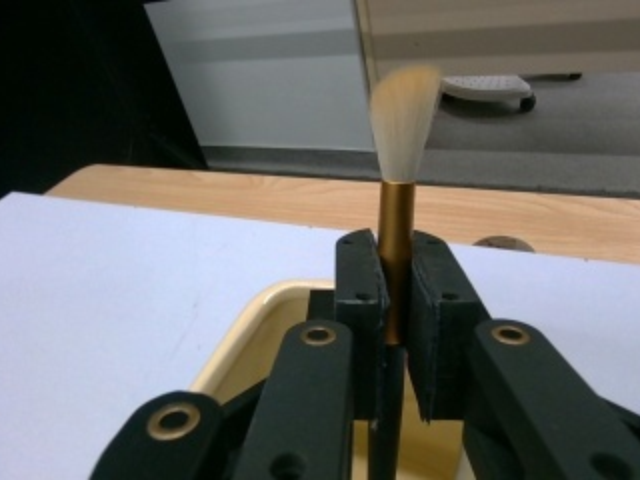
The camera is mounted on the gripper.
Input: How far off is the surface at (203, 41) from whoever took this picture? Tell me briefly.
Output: The surface at (203, 41) has a depth from the camera of 146.8 cm.
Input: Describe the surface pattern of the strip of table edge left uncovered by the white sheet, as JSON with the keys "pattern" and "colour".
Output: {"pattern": "wood grain", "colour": "light brown"}
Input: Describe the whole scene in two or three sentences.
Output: A black robotic gripper holds a brush upright, with its pale, soft bristles pointing up and a gold-coloured band below them. Beneath it is a cream-coloured container on a white sheet covering most of a wooden table. Behind the table are pale panels, a grey floor and part of a wheeled base.
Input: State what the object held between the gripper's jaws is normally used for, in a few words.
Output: Applying makeup powder or paint
